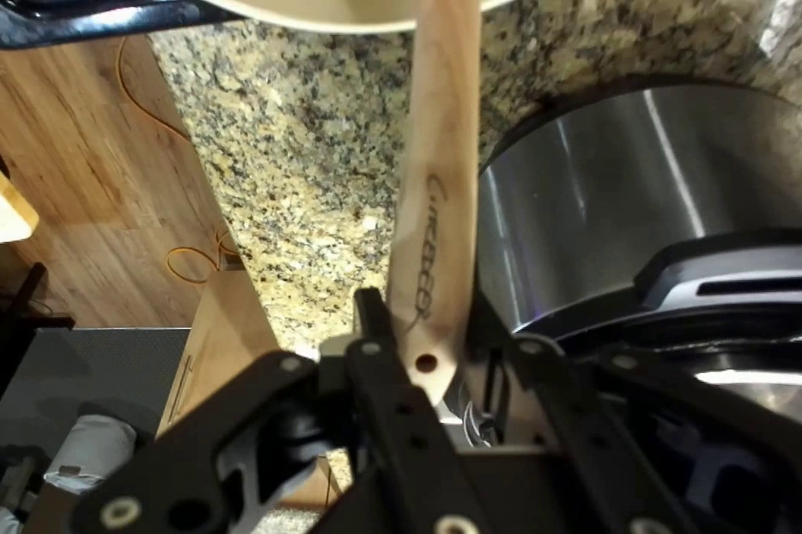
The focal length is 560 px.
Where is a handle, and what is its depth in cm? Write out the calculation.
Position in the image: (432, 248)
Endpoints: (399, 197), (477, 204)
Apparent span = sqrt((477 - 399)**2 + (204 - 197)**2) = 78 px
Real span ~ 2.0 cm
Depth = focal length * real span / apparent span = 560 * 2.0 / 78 = 14.4 cm
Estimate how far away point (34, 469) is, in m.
3.93
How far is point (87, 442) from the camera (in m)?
3.06
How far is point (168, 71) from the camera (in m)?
0.40
